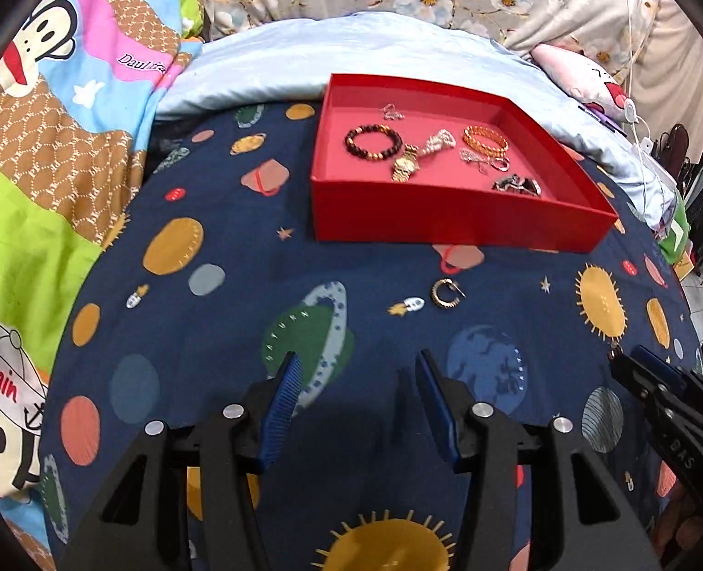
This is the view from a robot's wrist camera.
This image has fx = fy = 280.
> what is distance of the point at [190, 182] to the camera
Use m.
Around 0.219m
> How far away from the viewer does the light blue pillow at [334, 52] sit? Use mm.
Around 385mm
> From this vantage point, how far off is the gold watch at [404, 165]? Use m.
Around 0.220m
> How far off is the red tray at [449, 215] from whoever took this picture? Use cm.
Around 15.6cm
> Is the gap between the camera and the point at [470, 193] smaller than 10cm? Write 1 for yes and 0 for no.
0
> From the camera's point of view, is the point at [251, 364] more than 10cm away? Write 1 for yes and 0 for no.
1
